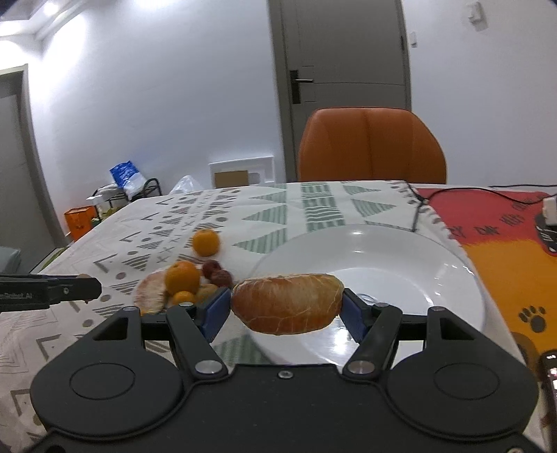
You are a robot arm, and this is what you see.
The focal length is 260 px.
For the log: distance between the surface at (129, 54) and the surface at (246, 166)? 1.335 m
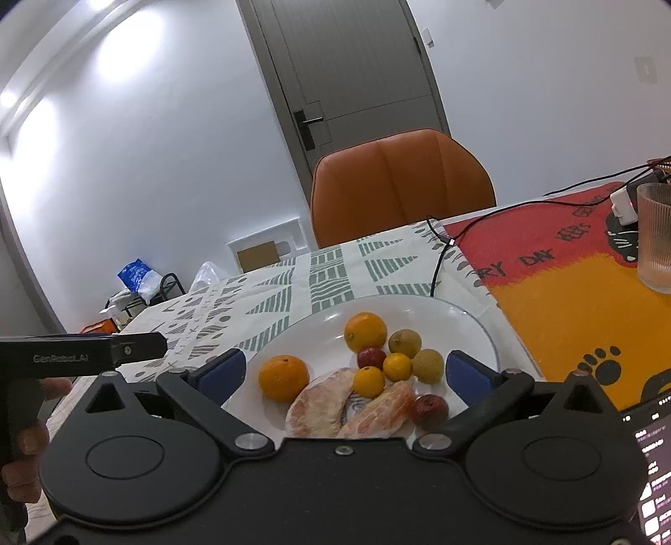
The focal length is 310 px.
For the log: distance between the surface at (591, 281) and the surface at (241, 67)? 1.807 m
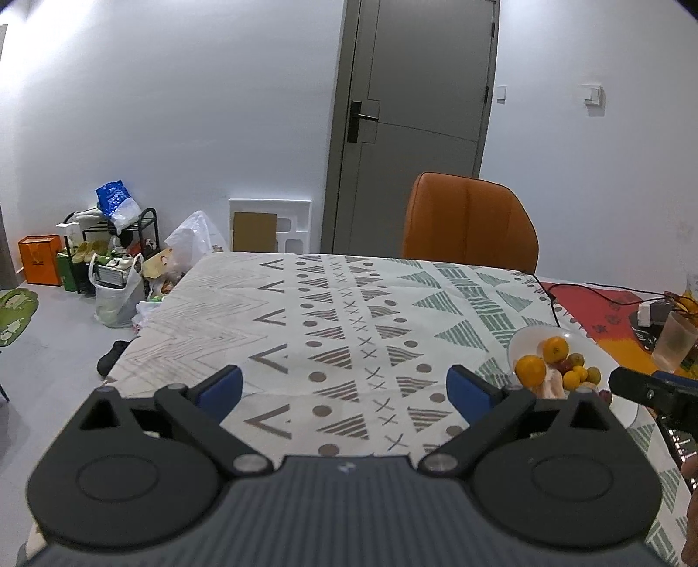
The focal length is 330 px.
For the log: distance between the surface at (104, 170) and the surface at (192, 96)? 0.710 m
